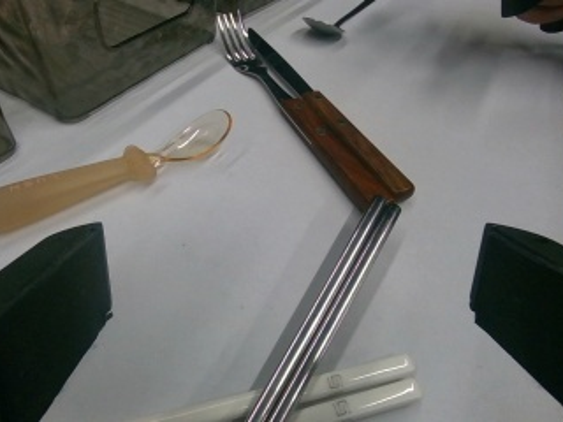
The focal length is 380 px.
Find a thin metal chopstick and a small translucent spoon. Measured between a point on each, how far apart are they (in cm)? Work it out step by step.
Thin metal chopstick: pixel (282, 391), depth ~ 13.7 cm
Small translucent spoon: pixel (20, 203), depth ~ 16.5 cm
Difference in the image plane ~ 13.1 cm
Depth difference = 16.5 - 13.7 = 2.8 cm
Straight-line distance = sqrt(difference in the image plane**2 + depth difference**2) = sqrt(13.1**2 + 2.8**2) = 13.4 cm
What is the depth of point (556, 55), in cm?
35.7
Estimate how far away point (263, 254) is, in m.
0.178
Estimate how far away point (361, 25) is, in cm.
35.8
